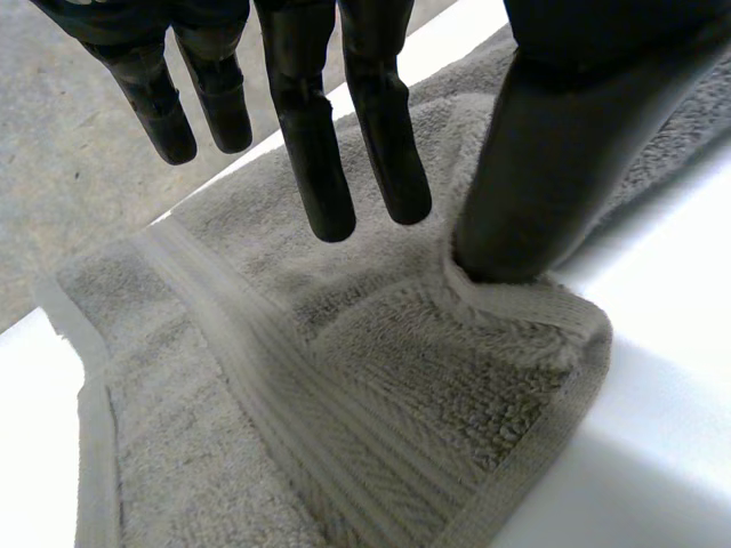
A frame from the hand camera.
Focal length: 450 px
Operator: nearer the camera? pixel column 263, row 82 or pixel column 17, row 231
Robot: pixel column 17, row 231
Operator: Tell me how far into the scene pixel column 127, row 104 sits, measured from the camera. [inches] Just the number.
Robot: 22.7
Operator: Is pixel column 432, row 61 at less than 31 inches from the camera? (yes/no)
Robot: yes
